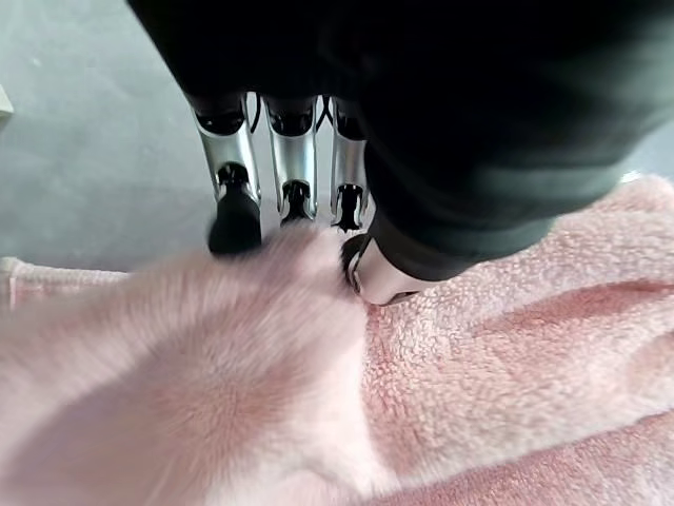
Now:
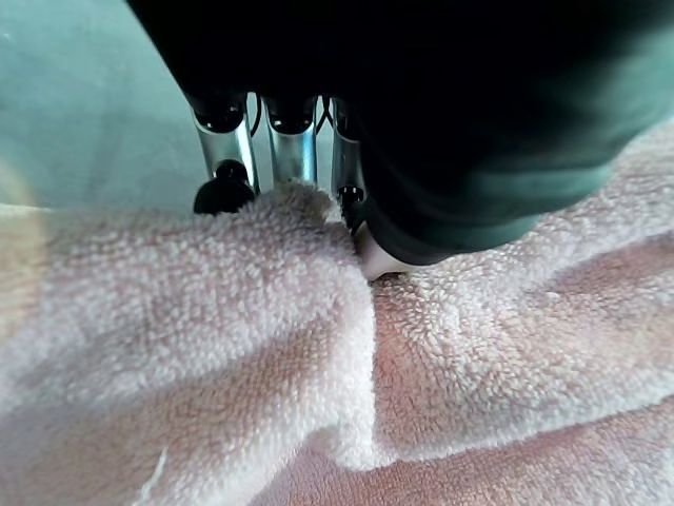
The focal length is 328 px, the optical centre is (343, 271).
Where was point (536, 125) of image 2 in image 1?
on the gripper
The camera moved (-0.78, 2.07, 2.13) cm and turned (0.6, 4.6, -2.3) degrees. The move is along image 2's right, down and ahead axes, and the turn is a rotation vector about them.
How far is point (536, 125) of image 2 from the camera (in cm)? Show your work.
In image 1: it moves with the camera, so can't triangulate
Depth ≈ 5.3 cm
